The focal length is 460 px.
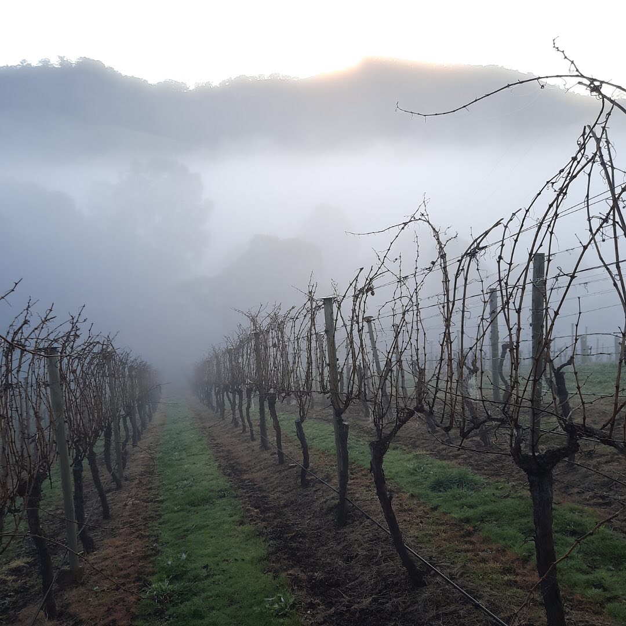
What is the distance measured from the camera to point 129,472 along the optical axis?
1260cm

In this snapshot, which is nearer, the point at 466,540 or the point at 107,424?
the point at 466,540

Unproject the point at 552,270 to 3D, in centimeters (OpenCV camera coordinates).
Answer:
(794, -141, 1534)

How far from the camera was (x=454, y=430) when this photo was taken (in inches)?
420

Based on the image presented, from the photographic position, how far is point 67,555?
6305 mm

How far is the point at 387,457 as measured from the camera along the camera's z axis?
9477mm

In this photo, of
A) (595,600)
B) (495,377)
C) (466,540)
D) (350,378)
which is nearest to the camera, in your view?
(595,600)

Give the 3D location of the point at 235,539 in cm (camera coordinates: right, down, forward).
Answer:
(-110, 321, 657)

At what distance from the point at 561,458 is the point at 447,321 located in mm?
1183

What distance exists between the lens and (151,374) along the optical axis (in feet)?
144

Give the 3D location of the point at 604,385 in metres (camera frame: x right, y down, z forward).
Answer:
(7.64, 1.89, 12.16)

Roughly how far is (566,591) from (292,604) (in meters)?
2.54

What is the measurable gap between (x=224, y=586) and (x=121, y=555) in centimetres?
219

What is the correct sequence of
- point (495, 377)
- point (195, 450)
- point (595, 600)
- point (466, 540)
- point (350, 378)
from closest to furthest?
point (595, 600) < point (466, 540) < point (350, 378) < point (495, 377) < point (195, 450)

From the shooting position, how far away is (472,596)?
163 inches

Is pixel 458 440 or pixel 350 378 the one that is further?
pixel 458 440

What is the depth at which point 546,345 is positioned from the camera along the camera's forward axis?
2.76 meters

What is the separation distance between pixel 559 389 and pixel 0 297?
22.9 ft

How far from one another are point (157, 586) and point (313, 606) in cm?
193

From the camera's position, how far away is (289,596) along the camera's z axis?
479 cm

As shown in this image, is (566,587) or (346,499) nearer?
(566,587)

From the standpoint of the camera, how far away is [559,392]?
22.4 ft

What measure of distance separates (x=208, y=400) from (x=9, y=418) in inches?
1220
